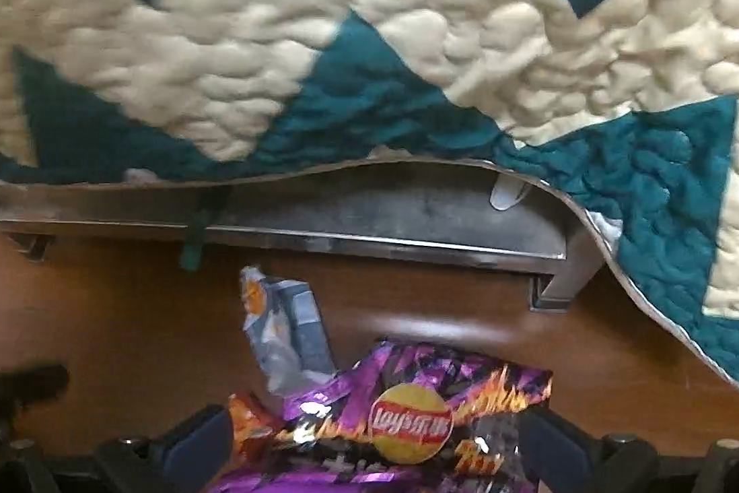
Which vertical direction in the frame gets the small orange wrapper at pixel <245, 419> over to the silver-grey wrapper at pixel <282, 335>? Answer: up
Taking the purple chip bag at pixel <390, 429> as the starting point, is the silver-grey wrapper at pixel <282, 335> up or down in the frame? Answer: up
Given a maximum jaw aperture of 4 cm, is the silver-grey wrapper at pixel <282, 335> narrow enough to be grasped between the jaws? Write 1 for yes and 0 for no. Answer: 0
